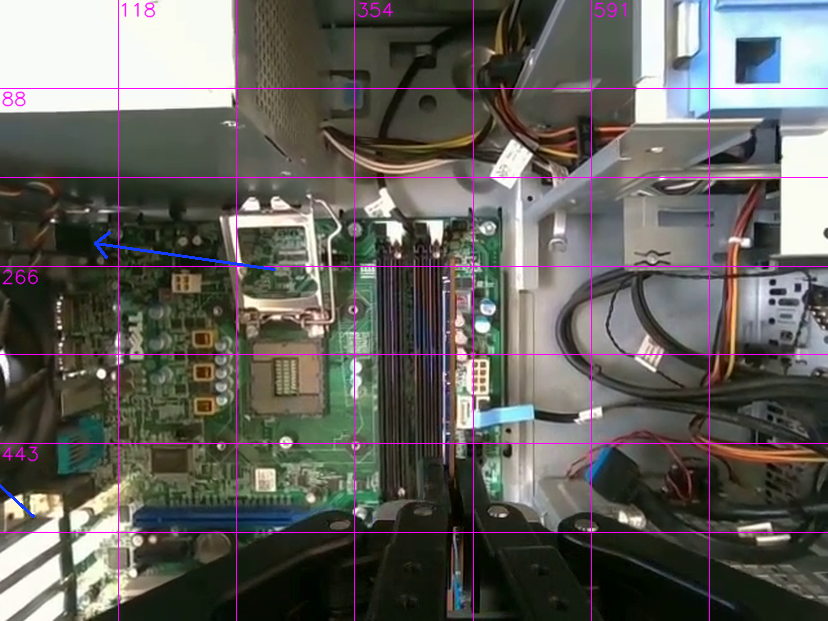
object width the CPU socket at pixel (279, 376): 40 mm
